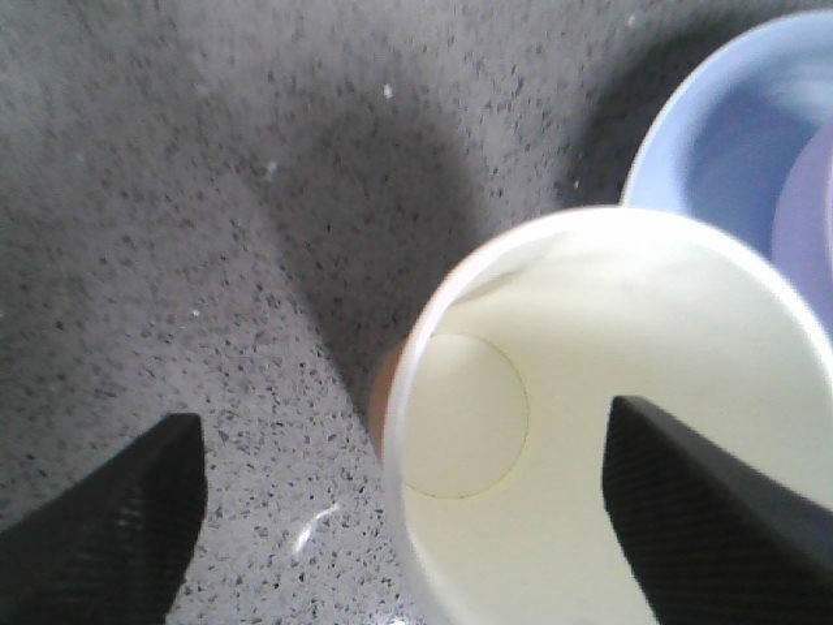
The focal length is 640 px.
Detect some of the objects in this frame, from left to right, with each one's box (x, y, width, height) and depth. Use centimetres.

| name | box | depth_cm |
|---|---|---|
| white plastic cup | [375, 207, 458, 418] | 23.2 |
| purple plastic cup | [772, 121, 61, 216] | 22.8 |

